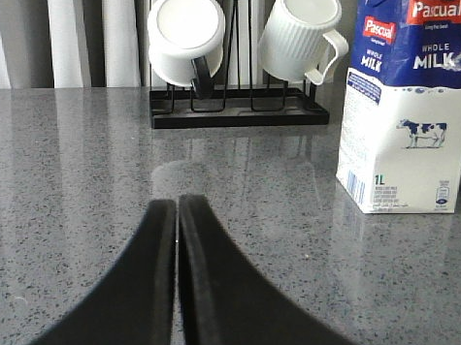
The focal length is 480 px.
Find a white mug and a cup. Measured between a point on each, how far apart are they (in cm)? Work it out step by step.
White mug: pixel (184, 18), depth ≈ 52.0 cm
Cup: pixel (299, 33), depth ≈ 53.4 cm
Difference across the image ≈ 12.8 cm
Depth difference = 53.4 − 52.0 = 1.4 cm
Total distance = √(difference across the image² + depth difference²) = √(12.8² + 1.4²) = 12.9 cm
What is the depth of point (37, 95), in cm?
72.5
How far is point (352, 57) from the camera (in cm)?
41.3
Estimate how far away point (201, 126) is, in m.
0.586
